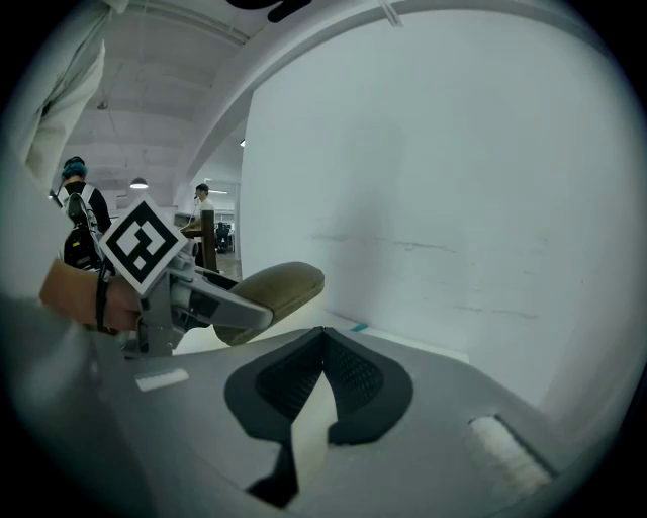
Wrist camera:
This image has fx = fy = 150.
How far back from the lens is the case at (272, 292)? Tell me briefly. I'd say 169 mm.
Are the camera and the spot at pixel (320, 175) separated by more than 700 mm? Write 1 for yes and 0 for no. 0
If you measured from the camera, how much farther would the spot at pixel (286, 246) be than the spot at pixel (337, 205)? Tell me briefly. The spot at pixel (286, 246) is farther by 159 mm.
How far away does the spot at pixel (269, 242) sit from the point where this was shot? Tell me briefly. Somewhere near 705 mm.
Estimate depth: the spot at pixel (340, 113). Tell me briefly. I'd say 412 mm.
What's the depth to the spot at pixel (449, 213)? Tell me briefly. Estimated at 300 mm.
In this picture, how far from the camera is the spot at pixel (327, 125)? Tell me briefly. Depth: 448 mm.
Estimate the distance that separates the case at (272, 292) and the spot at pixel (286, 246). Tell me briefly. approx 483 mm
